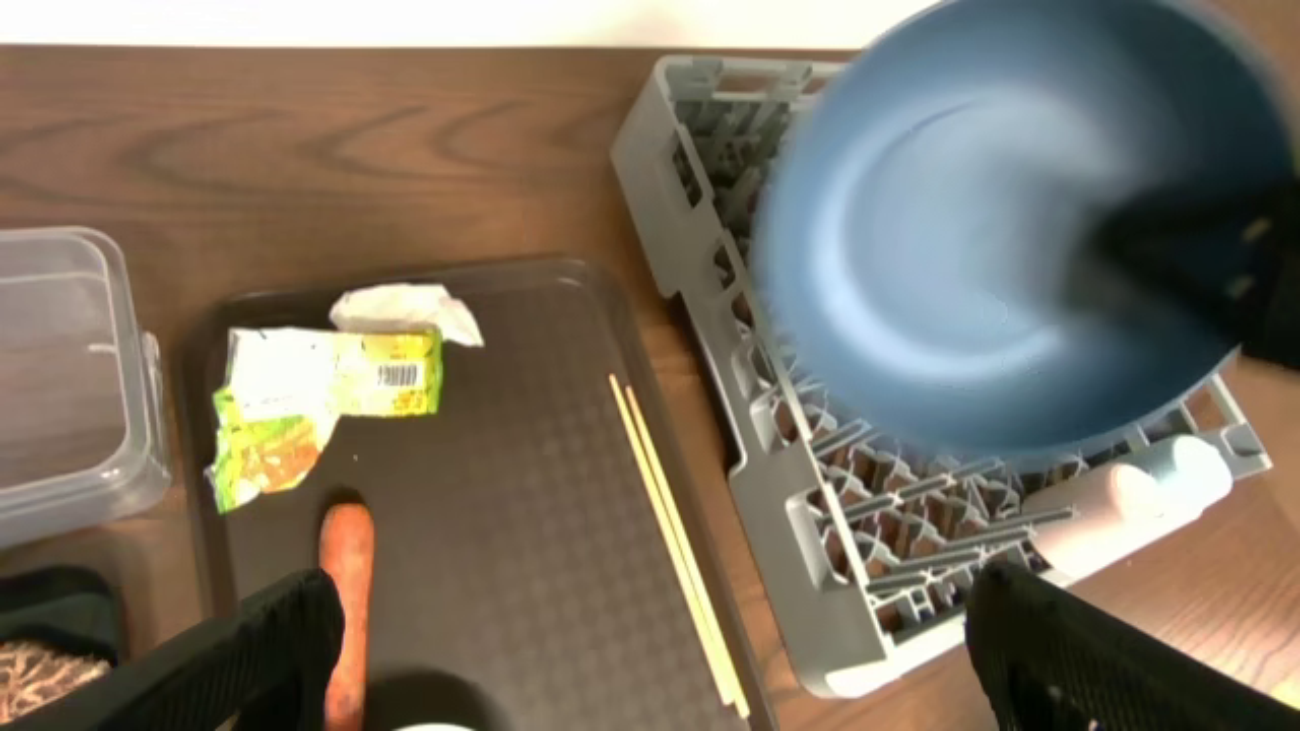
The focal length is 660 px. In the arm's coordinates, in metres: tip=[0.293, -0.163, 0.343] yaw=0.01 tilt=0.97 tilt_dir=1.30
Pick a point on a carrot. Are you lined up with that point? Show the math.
Carrot: at (350, 526)
Where the gripper would land if lowered vertically: (429, 665)
Error right in the picture ≈ -0.057 m
Error up in the picture ≈ 0.071 m
Picture right, in the arm's axes = (cos(yaw), sin(yaw)) = (cos(0.01), sin(0.01)) = (1.000, 0.010)
Picture up, in the arm's axes = (-sin(yaw), cos(yaw)) = (-0.010, 1.000)
Move = error right · picture right + error up · picture up = -0.057 · (1.000, 0.010) + 0.071 · (-0.010, 1.000) = (-0.058, 0.070) m
Goal = tip + move = (0.293, -0.163) + (-0.058, 0.070) = (0.235, -0.093) m
Distance to move = √((-0.058)² + 0.070²) = 0.091 m
Lined up (within 0.02 m)? 0.091 ≥ 0.02, so no
